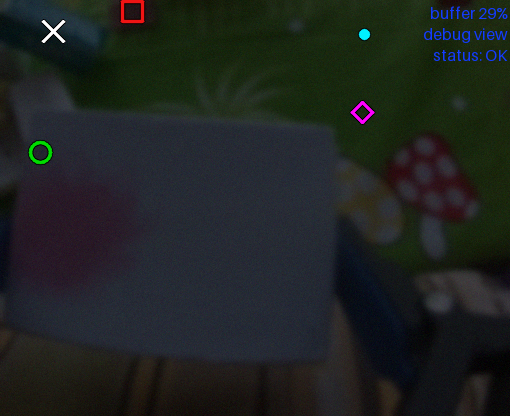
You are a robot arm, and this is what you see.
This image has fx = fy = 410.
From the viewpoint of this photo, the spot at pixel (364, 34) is 25.0 cm away.
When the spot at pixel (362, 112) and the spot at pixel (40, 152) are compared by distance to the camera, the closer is the spot at pixel (40, 152).
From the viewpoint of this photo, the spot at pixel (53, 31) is 20.1 cm away.
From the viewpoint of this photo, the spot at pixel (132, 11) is 24.7 cm away.
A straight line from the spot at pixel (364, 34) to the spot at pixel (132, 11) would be 16.2 cm long.
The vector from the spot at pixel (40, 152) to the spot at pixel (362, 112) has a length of 18.6 cm.
